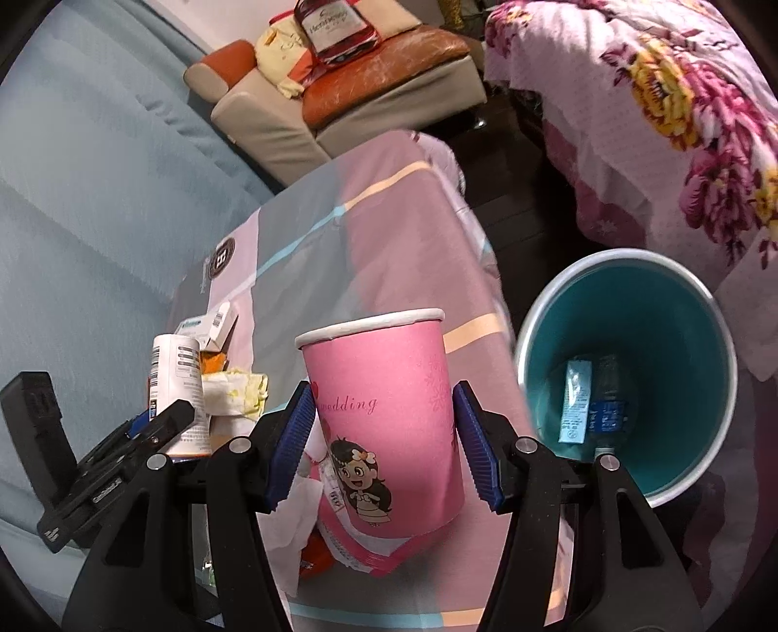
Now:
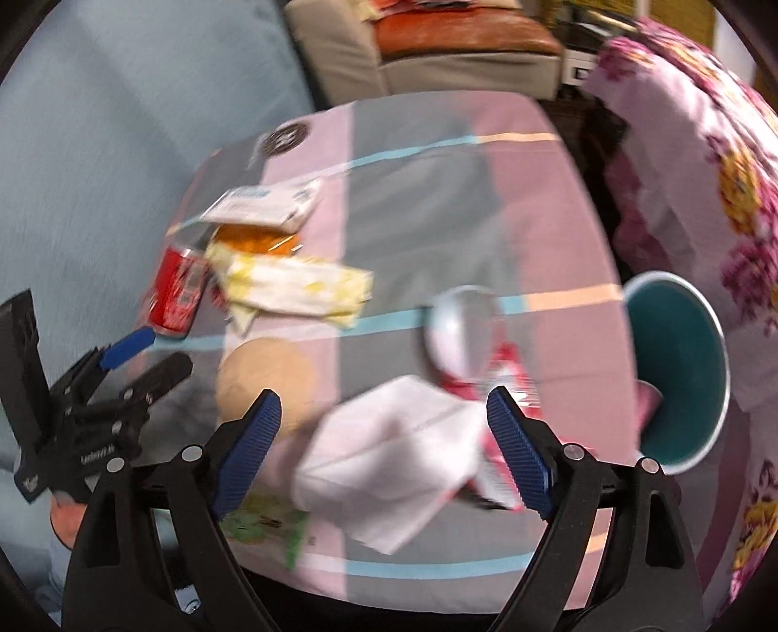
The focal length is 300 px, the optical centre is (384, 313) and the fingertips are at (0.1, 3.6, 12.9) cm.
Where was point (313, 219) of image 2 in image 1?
[235, 333]
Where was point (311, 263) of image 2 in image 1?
[231, 374]
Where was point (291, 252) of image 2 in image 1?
[223, 365]
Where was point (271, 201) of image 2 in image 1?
[201, 328]
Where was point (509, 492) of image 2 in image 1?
[353, 559]
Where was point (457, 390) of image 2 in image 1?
[313, 469]
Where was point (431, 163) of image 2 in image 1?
[307, 251]
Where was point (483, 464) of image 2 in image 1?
[326, 531]
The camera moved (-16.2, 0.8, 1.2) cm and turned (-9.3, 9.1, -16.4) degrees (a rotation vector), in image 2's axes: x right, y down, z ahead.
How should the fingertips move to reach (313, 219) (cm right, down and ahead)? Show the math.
Match in image 1: (235, 333)
Lens distortion: too large to triangulate
Depth by eye: about 30.6 cm
Right of the camera: about -7.6 cm
Down from the camera: about -10.1 cm
Offset = (right, down, depth) - fingertips = (-7.6, -10.1, 30.6) - (0.1, 3.6, 12.9) = (-7.7, -13.7, 17.7) cm
Would the fingertips close on that exact spot? no
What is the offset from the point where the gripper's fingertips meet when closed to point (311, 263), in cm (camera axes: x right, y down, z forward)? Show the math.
Match in image 1: (231, 374)
Lens distortion: too large to triangulate
Depth by eye: about 26.3 cm
Right of the camera: about -6.6 cm
Down from the camera: about -4.5 cm
Offset = (right, down, depth) - fingertips = (-6.6, -4.5, 26.3) - (0.1, 3.6, 12.9) = (-6.7, -8.1, 13.4) cm
Would the fingertips close on that exact spot? no
